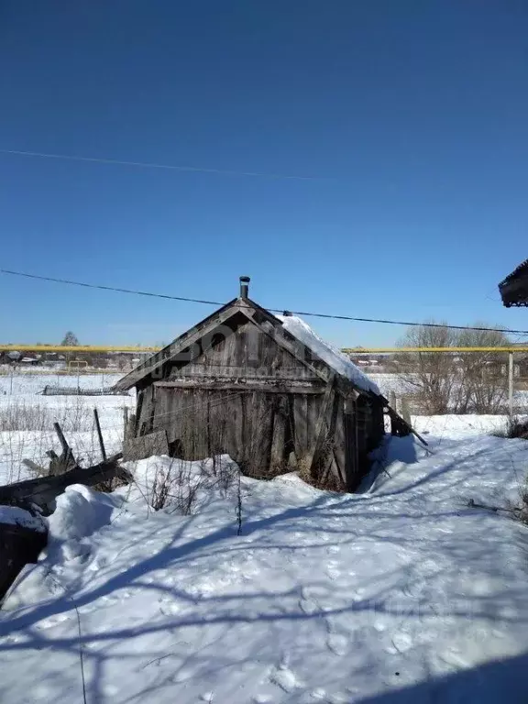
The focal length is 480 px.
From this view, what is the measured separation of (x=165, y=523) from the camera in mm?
5781

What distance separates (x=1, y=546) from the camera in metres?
4.28

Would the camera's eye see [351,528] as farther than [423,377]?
No

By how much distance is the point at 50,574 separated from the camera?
447cm

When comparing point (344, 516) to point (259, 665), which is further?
point (344, 516)

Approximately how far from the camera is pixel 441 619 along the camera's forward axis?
12.1 feet

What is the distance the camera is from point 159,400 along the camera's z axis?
1018 centimetres

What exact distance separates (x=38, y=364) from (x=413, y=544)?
55.5 meters

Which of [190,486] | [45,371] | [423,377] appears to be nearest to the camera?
[190,486]

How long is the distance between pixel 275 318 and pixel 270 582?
5798 mm

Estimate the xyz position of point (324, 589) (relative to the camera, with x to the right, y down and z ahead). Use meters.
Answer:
(0.54, 2.11, 4.25)

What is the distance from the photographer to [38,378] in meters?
39.8

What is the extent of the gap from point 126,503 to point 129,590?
2.48 metres

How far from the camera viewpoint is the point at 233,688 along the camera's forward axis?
9.85ft

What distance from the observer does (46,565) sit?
457 cm

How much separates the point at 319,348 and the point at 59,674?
708cm

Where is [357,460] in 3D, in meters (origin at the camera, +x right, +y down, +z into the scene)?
(1.98, 2.29, 10.09)

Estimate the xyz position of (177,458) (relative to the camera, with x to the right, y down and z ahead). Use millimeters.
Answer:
(-1569, 1934, 8672)

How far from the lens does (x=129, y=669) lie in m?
3.23

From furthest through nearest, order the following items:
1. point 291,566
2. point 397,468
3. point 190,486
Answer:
point 397,468
point 190,486
point 291,566

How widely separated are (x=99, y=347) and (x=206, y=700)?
56.4 ft

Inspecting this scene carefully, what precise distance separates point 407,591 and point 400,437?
1007 centimetres

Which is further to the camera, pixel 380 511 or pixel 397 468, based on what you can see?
pixel 397 468
